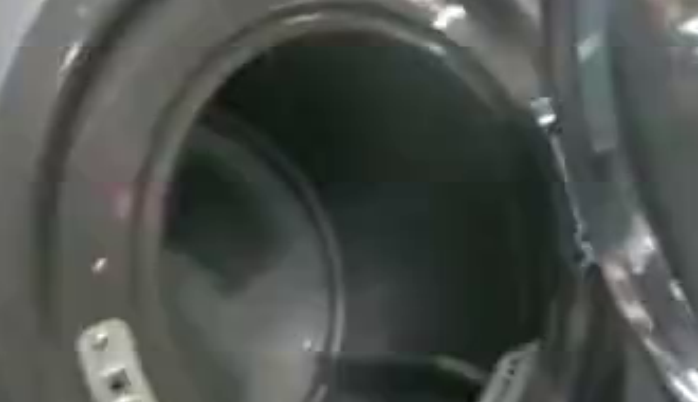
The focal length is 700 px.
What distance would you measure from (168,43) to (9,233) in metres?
0.162

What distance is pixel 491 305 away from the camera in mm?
693

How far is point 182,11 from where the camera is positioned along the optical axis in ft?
1.626

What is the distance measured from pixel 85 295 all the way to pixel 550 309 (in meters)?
0.442

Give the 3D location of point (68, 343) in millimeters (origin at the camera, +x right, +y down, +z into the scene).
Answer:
(-170, 87, 418)

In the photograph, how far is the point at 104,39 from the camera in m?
0.468

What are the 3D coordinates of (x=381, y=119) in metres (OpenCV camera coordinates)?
(0.030, -0.072, 0.645)

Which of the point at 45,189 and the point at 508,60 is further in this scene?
the point at 508,60

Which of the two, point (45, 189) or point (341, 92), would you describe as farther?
point (341, 92)

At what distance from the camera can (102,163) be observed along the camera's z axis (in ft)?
1.477

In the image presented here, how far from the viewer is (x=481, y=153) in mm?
676

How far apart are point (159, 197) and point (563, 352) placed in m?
0.417

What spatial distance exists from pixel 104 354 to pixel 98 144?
132 millimetres

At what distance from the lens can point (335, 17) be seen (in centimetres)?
57.3

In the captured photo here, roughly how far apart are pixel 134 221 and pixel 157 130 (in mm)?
60

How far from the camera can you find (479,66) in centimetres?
65.6

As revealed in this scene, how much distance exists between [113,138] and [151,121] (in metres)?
0.027

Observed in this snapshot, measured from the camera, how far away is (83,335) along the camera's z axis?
0.415m

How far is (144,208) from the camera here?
0.459 metres

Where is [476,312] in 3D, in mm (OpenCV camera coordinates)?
(129, 112, 693)
